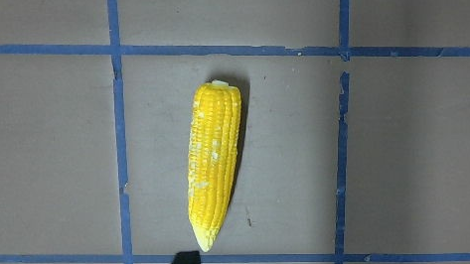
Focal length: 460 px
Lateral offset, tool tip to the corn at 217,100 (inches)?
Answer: left 3.8in
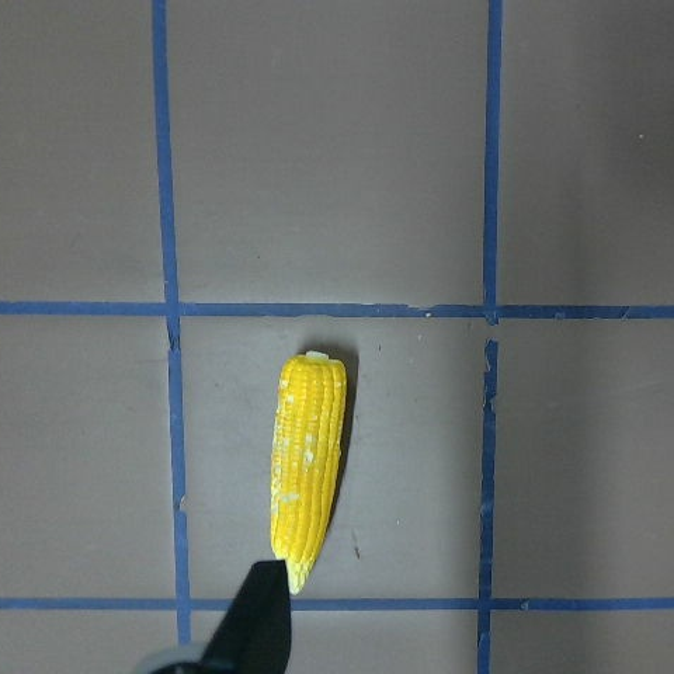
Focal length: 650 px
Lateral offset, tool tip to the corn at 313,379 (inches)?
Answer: left 3.8in
